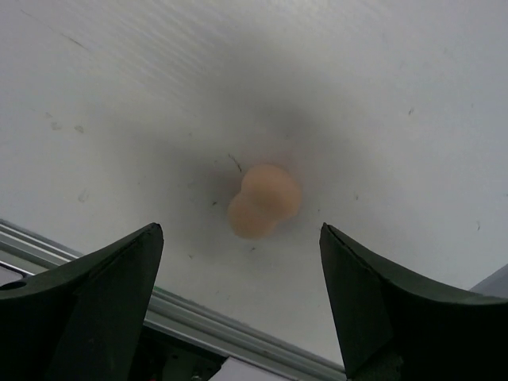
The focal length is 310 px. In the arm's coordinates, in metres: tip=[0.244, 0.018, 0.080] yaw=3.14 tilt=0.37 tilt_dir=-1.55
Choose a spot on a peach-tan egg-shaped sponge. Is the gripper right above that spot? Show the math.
Peach-tan egg-shaped sponge: pixel (268, 198)
Where the gripper would land: (245, 174)
Offset right in the image ~ 0.015 m
Offset up in the image ~ -0.008 m
Image right, in the arm's axes = (cos(yaw), sin(yaw)) = (cos(3.14), sin(3.14)) = (-1.000, 0.002)
Image up, in the arm's axes = (-sin(yaw), cos(yaw)) = (-0.002, -1.000)
Move = offset right * image right + offset up * image up = 0.015 * (-1.000, 0.002) + (-0.008) * (-0.002, -1.000) = (-0.015, 0.008) m
New position = tip + move = (0.244, 0.018) + (-0.015, 0.008) = (0.229, 0.026) m
Length of the move = sqrt((-0.015)**2 + 0.008**2) = 0.017 m
Lined up (within 0.02 m)? 0.017 < 0.02, so yes
